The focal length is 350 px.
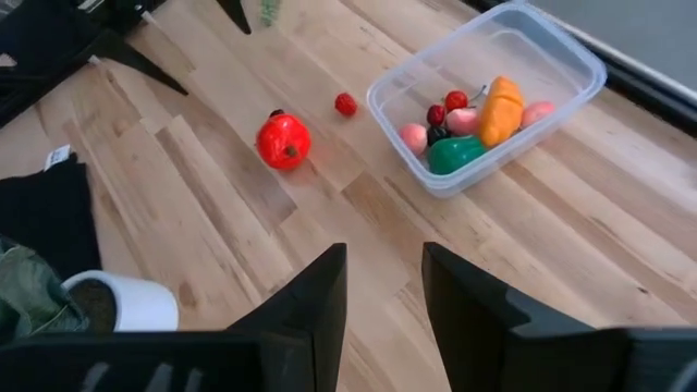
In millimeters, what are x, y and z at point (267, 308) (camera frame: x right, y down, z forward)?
(-16, 21, 65)

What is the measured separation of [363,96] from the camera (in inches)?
16.73

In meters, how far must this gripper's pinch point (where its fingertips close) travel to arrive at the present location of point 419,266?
0.242

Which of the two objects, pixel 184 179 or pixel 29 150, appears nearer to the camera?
pixel 184 179

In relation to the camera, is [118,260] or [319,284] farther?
[118,260]

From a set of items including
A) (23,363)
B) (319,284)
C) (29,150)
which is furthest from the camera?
(29,150)

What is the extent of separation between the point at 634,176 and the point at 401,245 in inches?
8.92

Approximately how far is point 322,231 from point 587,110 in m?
0.300

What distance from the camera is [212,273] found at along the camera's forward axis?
38.4 centimetres

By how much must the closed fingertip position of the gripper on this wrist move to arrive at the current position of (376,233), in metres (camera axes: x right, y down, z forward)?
(0.010, 0.019, 0.252)

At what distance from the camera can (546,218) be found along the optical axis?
0.331 meters

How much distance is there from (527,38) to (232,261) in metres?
0.371

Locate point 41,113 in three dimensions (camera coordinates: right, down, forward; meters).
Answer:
(-0.490, -0.129, 0.546)

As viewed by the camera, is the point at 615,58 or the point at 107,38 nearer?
the point at 107,38

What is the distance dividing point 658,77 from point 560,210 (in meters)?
0.167

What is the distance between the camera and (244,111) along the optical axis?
45.6 centimetres

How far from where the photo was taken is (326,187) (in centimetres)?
39.3

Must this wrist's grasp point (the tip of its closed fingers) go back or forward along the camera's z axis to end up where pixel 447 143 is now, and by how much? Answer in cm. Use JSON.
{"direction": "forward", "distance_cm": 22.5}

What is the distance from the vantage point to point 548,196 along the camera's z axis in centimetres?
33.8

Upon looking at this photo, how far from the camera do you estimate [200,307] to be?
37.3cm

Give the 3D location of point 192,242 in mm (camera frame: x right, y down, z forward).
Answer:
(-188, 52, 403)

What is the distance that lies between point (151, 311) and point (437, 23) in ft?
1.497

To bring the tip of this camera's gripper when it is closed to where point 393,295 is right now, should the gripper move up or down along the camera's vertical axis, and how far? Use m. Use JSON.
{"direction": "down", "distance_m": 0.076}

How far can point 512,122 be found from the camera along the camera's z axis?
332 millimetres

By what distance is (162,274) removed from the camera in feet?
1.301

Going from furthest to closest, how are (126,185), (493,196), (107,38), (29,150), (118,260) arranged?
(29,150) → (126,185) → (118,260) → (493,196) → (107,38)

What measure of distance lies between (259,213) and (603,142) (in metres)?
0.363
